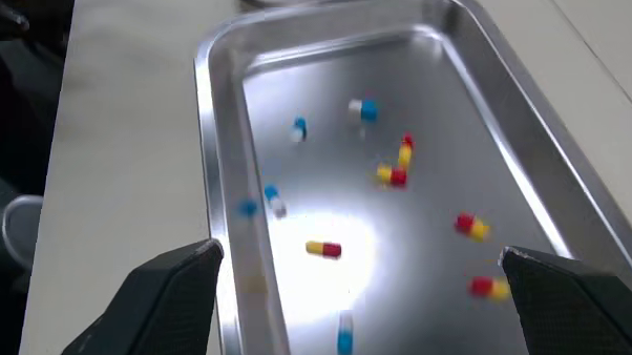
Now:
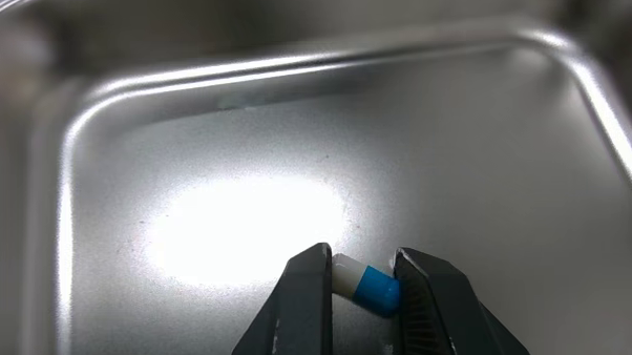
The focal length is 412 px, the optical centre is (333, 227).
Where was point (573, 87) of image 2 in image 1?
[439, 47]
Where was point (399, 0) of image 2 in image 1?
[363, 20]
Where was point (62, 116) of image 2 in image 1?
[240, 69]
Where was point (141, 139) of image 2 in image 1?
[268, 76]
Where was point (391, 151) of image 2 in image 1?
[363, 75]
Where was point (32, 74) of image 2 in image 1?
[232, 53]
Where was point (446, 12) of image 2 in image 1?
[383, 23]
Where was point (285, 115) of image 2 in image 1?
[322, 66]
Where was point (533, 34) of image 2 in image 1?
[420, 30]
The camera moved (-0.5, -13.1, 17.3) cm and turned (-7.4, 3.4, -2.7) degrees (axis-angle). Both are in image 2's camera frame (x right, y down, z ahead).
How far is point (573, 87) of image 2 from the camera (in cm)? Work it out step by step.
Same point in image 1: (439, 47)
Lens distortion: small
With the camera's turn undone = (439, 47) rotated by (7.4, -3.4, 2.7) degrees = (430, -12)
Disparity in x = 430 - 573 = -143 px
Pixels from centre = 430 - 333 = 97 px
Depth = (focal length · move right - pixels from centre · move ahead) / disparity = (412 · (-0.5) - 97 · 17.3) / (-143) = (-206 - 1678.1) / (-143) = -1884.1 / (-143) = 13.2 cm
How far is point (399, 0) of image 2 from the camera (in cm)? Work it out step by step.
Same point in image 1: (363, 20)
Lens distortion: small
With the camera's turn undone = (363, 20) rotated by (7.4, -3.4, 2.7) degrees = (352, -50)
Disparity in y = -50 - 0 = -50 px
Pixels from centre = -50 - 227 = -277 px
Depth = (focal length · move down - pixels from centre · move ahead) / disparity = (412 · (-13.1) - (-277) · 17.3) / (-50) = (-5397.2 - (-4792.1)) / (-50) = -605.1 / (-50) = 12.1 cm
